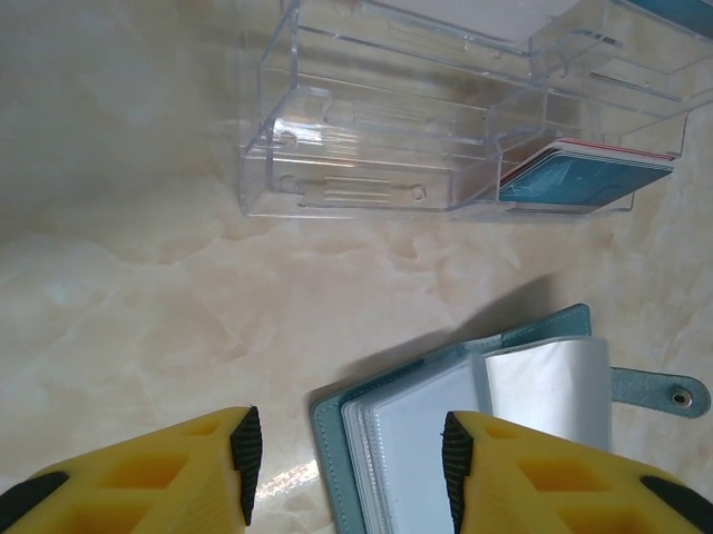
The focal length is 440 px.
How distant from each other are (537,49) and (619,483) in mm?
234

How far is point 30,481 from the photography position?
0.201ft

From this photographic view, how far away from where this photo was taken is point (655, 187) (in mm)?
295

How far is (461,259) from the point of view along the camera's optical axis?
21.5 centimetres

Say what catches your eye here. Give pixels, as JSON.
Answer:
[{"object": "clear compartmented tray", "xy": [334, 168]}]

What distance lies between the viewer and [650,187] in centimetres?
29.1

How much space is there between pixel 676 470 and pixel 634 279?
160 mm

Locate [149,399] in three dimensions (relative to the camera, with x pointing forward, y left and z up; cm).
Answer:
(15.2, 6.9, -4.5)

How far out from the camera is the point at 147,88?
14.6 centimetres

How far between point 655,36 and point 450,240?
0.219 m

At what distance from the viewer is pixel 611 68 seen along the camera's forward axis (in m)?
0.265

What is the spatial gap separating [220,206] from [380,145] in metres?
0.074

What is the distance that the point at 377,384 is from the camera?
0.190 meters

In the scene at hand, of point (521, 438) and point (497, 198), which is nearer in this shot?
point (521, 438)

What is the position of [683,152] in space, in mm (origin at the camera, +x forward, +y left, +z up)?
(308, -238, 84)

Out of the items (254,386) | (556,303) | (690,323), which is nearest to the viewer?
(254,386)

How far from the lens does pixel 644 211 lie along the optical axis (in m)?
0.289

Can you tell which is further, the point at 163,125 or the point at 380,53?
the point at 380,53
